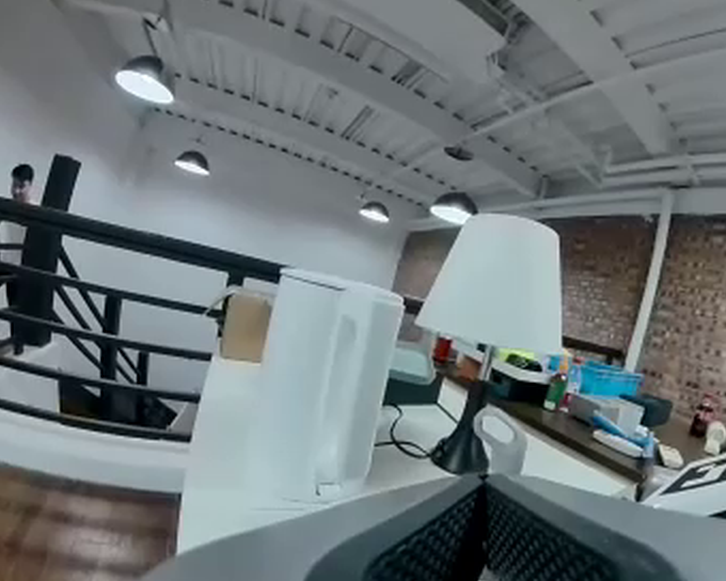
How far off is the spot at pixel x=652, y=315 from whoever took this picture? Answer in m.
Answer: 1.99 m
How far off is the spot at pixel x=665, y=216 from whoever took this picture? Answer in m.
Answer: 1.97 m
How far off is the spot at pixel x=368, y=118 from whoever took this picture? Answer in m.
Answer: 3.87 m
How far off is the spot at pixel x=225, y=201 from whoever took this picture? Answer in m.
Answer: 4.97 m
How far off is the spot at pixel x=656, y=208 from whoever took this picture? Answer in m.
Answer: 2.12 m
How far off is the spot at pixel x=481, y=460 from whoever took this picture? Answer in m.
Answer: 0.40 m
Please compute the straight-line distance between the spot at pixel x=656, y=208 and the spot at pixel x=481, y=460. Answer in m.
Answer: 3.19 m
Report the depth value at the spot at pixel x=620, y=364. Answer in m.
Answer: 2.18 m
